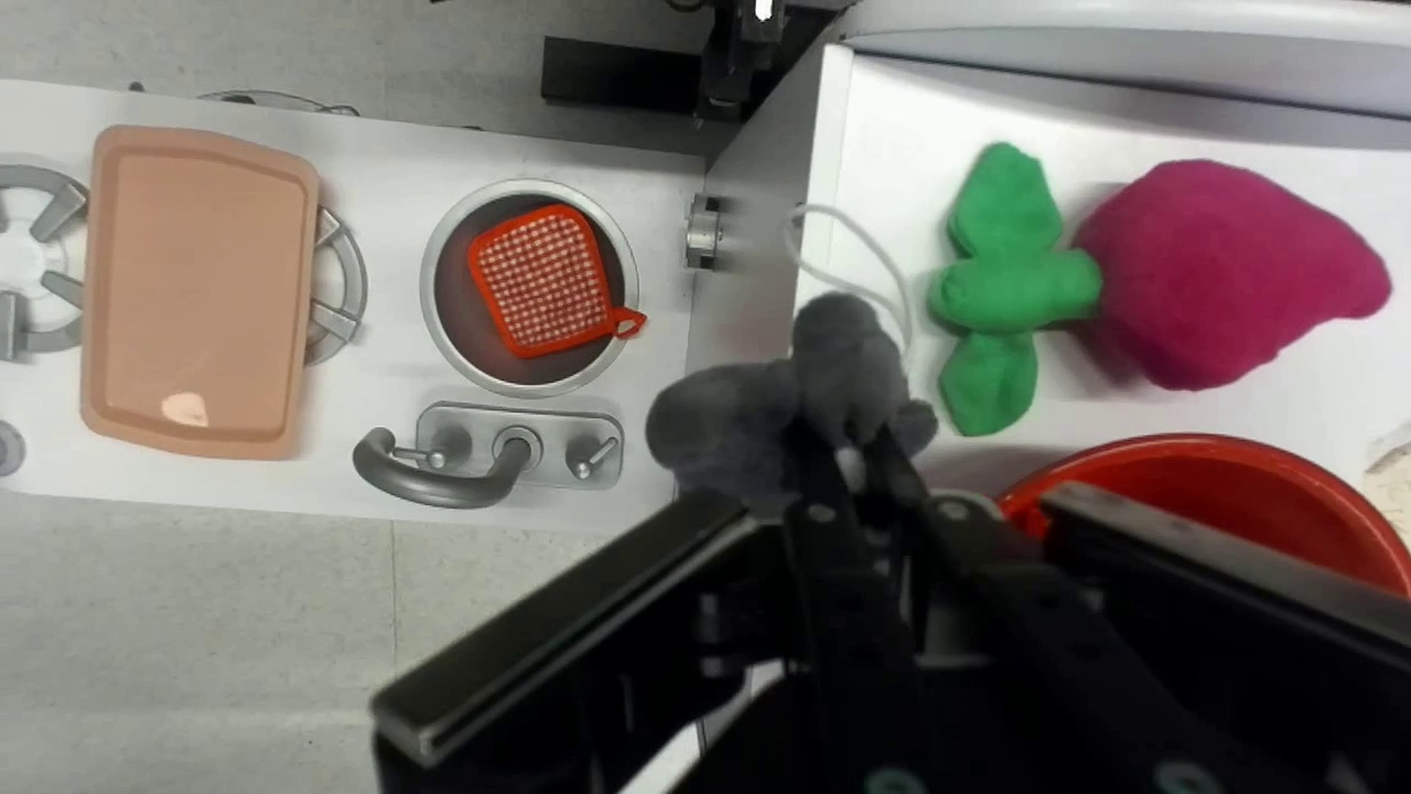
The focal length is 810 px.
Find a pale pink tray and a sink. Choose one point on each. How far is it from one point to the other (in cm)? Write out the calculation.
Pale pink tray: at (200, 291), depth ≈ 57.3 cm
Sink: at (456, 325), depth ≈ 62.1 cm
Gap in the image plane ≈ 16.8 cm
Depth gap = 62.1 − 57.3 = 4.8 cm
Distance = √(gap in the image plane² + depth gap²) = √(16.8² + 4.8²) = 17.5 cm
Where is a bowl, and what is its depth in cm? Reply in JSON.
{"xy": [1225, 468], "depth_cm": 21.3}
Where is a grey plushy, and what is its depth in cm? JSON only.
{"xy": [722, 426], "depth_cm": 16.2}
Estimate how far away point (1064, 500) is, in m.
0.131
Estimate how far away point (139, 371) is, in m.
0.579
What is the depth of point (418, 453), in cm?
59.3
